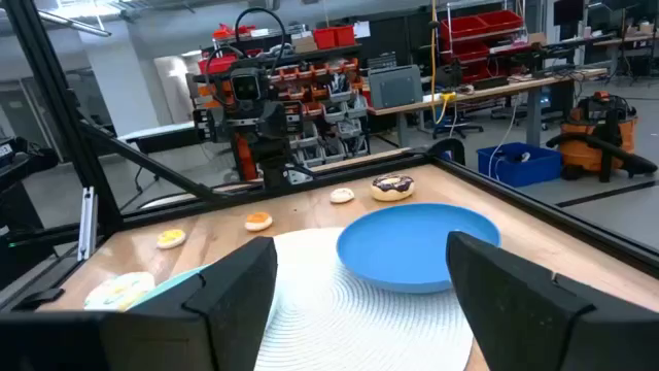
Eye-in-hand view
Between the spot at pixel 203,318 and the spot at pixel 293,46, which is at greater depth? spot at pixel 293,46
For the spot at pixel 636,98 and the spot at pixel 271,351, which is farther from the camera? spot at pixel 636,98
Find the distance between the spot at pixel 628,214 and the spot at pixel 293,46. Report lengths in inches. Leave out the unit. 89.5
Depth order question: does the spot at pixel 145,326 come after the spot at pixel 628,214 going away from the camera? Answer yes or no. no
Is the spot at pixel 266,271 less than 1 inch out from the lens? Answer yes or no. no
